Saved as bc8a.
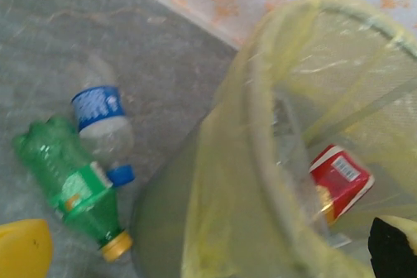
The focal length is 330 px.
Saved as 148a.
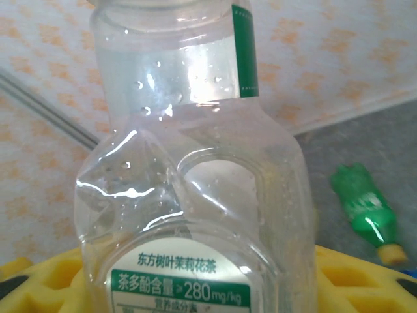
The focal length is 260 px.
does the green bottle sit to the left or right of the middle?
right
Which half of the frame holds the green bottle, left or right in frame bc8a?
left
